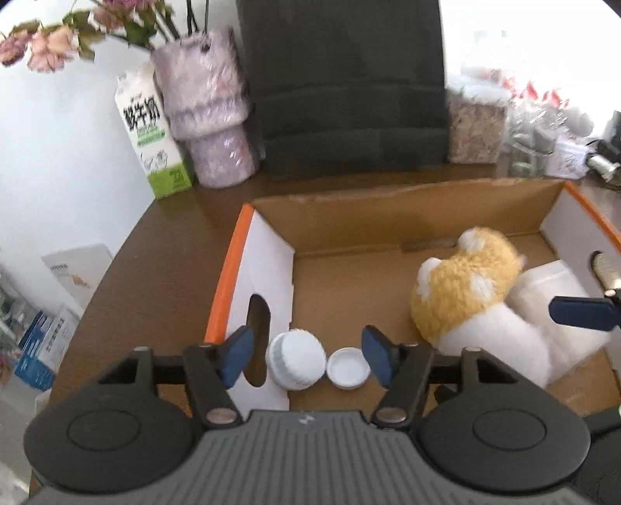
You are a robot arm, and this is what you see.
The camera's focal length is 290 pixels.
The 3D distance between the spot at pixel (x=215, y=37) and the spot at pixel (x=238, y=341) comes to 368 mm.
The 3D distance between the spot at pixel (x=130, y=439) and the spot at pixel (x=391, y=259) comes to 252 mm.
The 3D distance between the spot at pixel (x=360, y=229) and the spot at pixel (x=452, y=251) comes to 96 mm.
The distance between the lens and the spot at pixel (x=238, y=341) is 123 mm.
